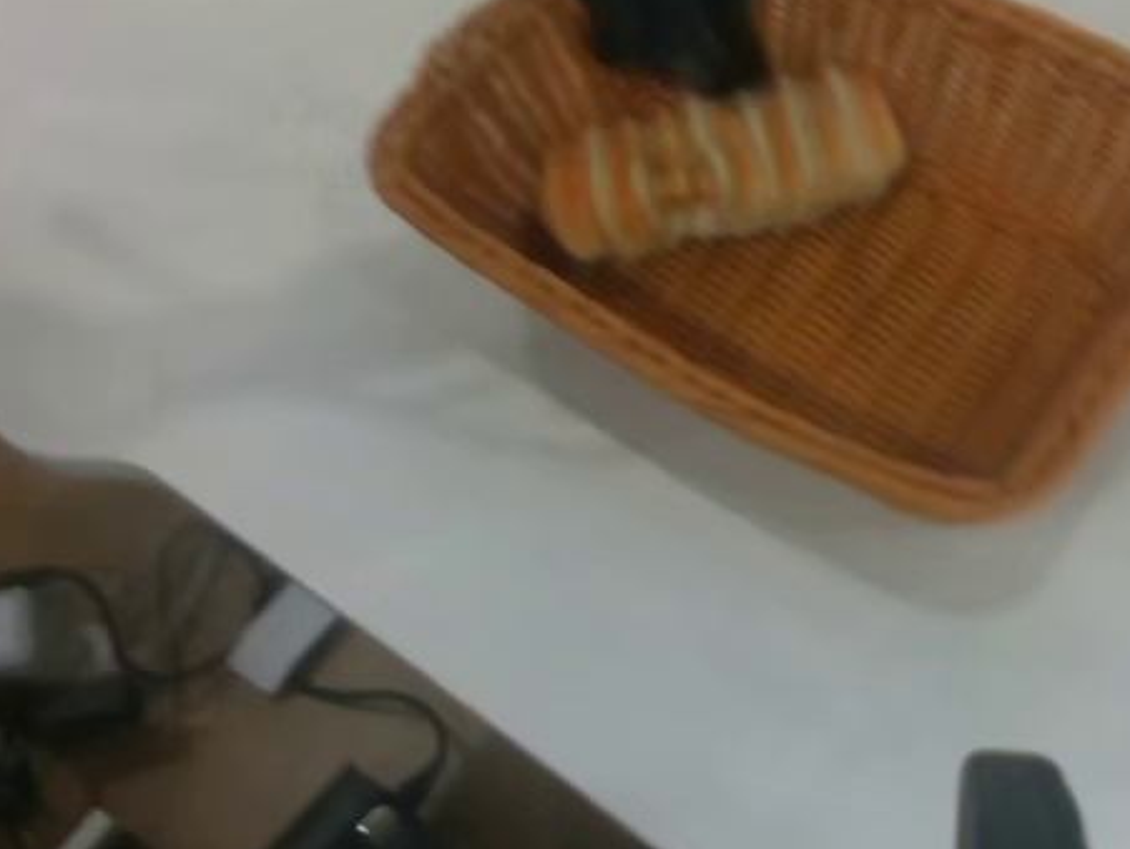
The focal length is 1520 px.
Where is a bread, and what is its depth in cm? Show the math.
Position in the image: (729, 154)
Edge pixels: (538, 208), (900, 126)
Size in the image = √((900 - 538)² + (208 - 126)²) = 371 px
True size ≈ 14.8 cm
Depth = focal length · true size / size in the image = 1520 · 14.8 / 371 = 60.6 cm
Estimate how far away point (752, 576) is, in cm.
58.4
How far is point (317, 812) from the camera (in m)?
1.393
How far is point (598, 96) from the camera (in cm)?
64.4
